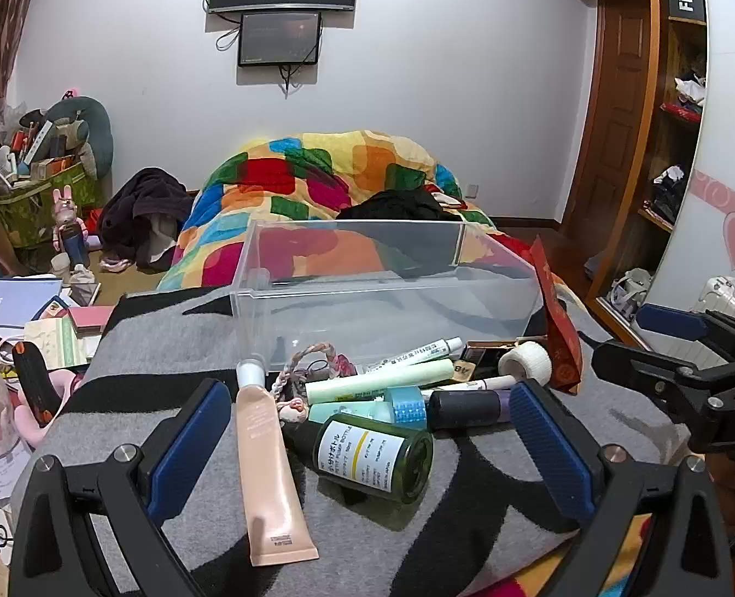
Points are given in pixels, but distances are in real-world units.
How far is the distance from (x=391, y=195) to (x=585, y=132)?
2002 millimetres

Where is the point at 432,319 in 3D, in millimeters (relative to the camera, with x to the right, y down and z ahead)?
(50, 16, 257)

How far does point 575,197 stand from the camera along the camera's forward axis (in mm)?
2076

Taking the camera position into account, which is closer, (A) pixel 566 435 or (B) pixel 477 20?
(A) pixel 566 435

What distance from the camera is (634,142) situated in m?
1.419

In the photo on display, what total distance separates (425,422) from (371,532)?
2.75 inches

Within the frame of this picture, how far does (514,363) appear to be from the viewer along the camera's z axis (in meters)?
0.234

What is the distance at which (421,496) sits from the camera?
166 millimetres

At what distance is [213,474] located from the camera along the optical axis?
16.3 centimetres

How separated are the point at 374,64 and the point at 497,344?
1.755m

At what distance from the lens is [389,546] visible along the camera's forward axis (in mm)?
137

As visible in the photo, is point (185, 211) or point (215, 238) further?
point (185, 211)

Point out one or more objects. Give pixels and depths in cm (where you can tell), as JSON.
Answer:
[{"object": "green bottle", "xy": [376, 456], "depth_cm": 14.2}, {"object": "peach tube", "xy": [268, 469], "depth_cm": 16.3}, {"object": "clear plastic box", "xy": [371, 273]}]

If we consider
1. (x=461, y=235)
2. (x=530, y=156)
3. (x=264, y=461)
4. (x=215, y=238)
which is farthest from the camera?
(x=530, y=156)

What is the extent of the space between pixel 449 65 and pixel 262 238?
1.822 meters

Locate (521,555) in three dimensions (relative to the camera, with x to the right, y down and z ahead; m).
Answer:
(0.081, 0.139, 0.126)

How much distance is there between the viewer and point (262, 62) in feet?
4.161

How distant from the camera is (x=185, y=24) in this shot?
1069 millimetres
